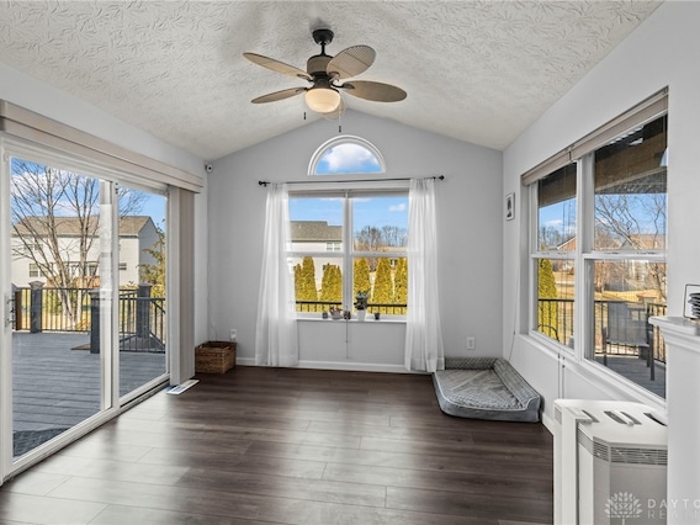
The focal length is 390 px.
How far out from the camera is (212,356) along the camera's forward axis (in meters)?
4.45

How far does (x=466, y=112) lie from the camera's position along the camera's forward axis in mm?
3633

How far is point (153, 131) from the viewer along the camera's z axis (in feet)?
11.9

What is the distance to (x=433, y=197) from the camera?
14.4 ft

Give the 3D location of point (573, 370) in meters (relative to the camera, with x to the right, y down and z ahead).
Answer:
(1.56, 0.75, 2.70)

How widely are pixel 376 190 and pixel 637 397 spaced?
10.6 ft

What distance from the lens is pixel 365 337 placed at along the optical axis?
461 centimetres

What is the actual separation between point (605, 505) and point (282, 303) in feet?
11.9

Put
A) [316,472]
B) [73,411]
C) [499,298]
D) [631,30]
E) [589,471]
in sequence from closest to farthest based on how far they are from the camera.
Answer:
[589,471], [631,30], [316,472], [73,411], [499,298]

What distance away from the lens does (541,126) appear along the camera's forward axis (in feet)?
10.7

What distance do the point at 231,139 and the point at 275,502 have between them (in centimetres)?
368

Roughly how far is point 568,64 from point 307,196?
3047 millimetres

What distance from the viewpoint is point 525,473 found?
7.91ft

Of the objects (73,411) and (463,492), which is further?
(73,411)

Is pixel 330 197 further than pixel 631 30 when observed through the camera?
Yes

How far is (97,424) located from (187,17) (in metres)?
3.03

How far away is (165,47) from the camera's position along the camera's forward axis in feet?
8.30

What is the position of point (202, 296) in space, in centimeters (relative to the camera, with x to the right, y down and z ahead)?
(-182, 42, 476)

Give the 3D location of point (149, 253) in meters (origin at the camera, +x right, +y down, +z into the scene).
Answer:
(-1.99, -0.09, 3.82)

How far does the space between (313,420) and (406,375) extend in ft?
5.16

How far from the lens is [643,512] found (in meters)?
1.42

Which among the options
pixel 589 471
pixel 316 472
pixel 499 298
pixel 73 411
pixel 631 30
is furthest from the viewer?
pixel 499 298
